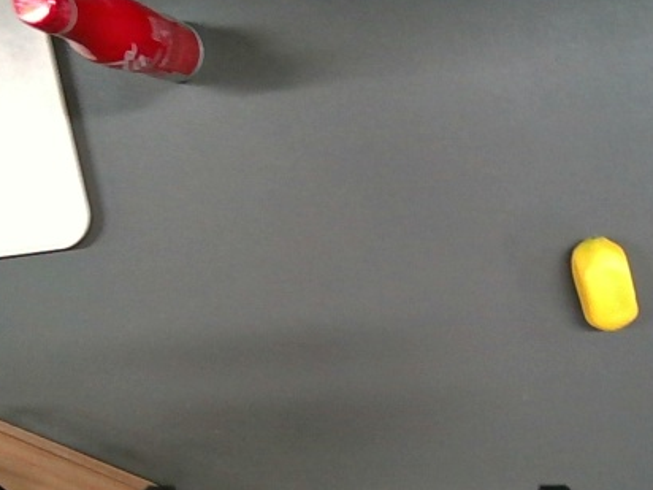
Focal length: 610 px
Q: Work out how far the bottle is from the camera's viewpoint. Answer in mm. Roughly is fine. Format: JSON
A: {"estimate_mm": 444}
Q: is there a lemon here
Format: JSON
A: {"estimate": true}
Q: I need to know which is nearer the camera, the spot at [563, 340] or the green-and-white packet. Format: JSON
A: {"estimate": null}
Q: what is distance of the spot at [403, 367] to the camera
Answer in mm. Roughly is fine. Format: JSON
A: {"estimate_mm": 572}
